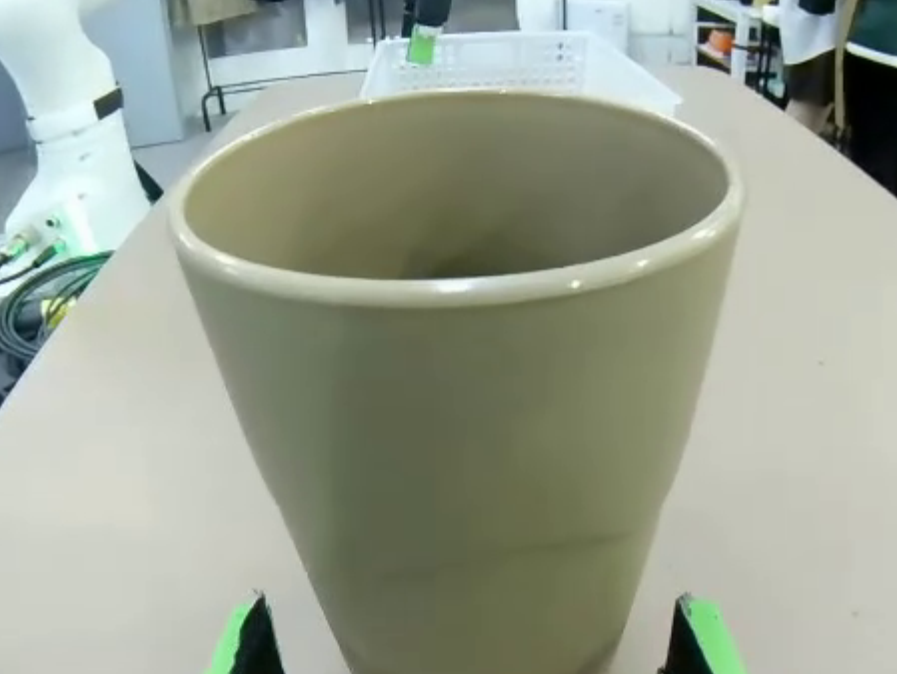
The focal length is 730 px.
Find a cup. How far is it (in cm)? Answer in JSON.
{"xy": [458, 403], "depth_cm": 7.7}
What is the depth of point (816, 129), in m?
1.98
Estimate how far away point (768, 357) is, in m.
0.33
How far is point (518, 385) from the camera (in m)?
0.08
